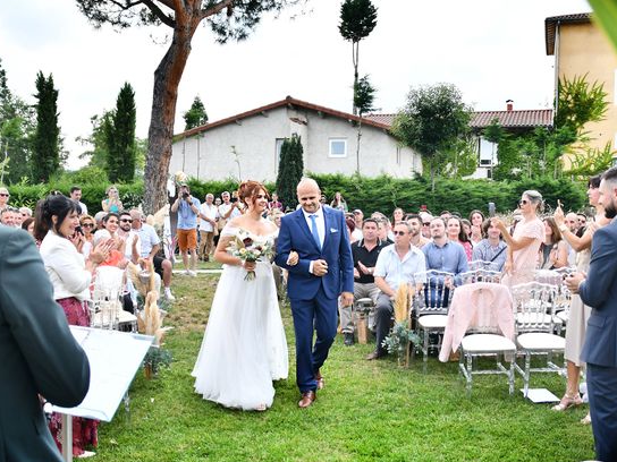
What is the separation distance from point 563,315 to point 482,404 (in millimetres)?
2279

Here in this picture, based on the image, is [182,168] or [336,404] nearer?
[336,404]

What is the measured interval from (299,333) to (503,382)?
2.55m

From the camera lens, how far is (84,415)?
2553mm

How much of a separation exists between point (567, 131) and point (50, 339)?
100ft

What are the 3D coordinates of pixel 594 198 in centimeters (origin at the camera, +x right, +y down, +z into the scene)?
(218, -25, 497)

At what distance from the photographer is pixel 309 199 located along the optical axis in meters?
6.34

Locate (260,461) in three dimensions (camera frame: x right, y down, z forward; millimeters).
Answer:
(-377, 1805, 5065)

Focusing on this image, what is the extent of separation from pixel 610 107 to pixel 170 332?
2843cm

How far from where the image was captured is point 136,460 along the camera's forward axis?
16.8 ft

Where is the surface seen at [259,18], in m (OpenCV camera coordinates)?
(-1.25, -5.39, 16.49)

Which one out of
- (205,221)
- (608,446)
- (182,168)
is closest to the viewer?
(608,446)

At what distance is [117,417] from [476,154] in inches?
1209

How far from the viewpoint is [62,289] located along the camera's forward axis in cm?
504

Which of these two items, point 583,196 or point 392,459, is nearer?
point 392,459

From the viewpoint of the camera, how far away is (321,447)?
5.35 m

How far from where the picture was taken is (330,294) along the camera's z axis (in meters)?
6.42

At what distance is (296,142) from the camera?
27.1m

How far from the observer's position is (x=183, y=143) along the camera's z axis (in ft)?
118

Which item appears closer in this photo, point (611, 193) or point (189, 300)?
point (611, 193)

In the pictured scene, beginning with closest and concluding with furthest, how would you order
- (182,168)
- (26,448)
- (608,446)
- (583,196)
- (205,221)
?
(26,448), (608,446), (205,221), (583,196), (182,168)

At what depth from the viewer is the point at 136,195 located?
84.4 ft

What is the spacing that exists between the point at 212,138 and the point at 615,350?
1296 inches
